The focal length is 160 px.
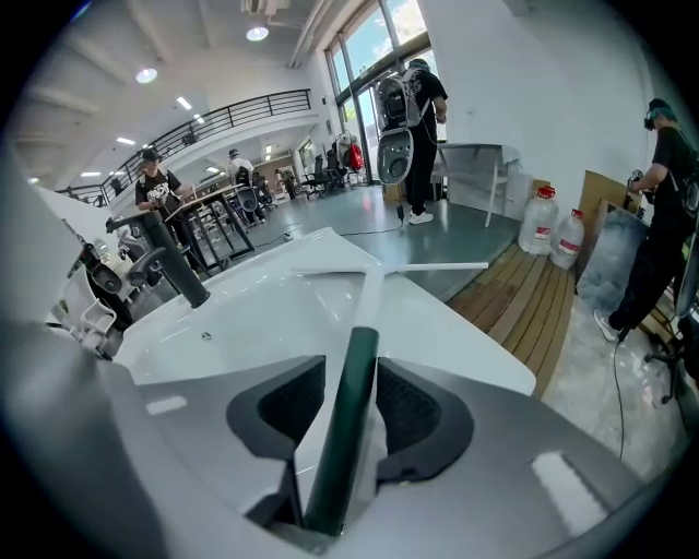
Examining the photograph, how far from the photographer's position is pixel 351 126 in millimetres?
3569

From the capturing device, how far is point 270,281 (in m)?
0.256

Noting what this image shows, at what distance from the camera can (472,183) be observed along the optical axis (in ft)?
5.104

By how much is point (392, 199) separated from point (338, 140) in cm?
268.5

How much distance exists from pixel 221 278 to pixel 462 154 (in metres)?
2.172

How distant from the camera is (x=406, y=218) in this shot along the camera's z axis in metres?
1.715

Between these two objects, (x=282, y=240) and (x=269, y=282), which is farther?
(x=282, y=240)

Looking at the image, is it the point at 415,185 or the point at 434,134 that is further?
the point at 415,185

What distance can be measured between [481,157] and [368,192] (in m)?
2.415

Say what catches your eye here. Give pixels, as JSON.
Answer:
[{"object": "dark green handle", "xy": [347, 415]}]

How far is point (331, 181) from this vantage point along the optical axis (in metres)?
3.986

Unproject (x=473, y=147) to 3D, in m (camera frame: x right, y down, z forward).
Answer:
(1.151, -1.202, 1.098)

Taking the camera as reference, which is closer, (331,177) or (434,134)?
(434,134)

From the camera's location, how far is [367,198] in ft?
9.453

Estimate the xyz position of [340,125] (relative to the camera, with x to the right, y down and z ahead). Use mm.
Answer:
(-321, -4379, 3789)

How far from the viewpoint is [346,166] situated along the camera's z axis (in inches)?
148.40

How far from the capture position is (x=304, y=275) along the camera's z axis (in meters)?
0.252

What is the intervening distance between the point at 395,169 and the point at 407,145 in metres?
0.216
